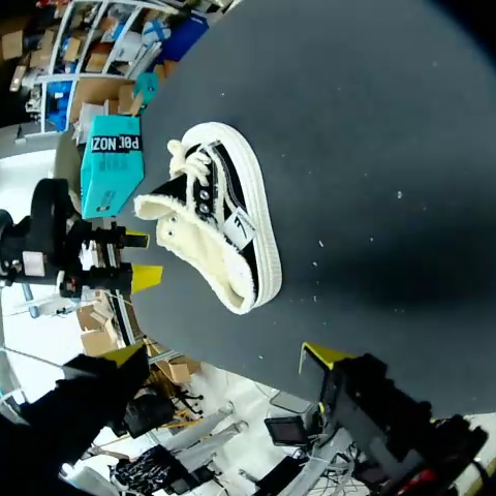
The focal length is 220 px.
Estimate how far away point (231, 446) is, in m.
1.925
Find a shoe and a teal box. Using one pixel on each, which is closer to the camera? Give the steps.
Shoe: pixel (211, 214), depth ~ 21.1 cm
Teal box: pixel (112, 164), depth ~ 45.9 cm
Depths: 21.1 < 45.9
Closer to the camera: shoe
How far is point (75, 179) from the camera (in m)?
1.517
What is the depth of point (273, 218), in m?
0.248
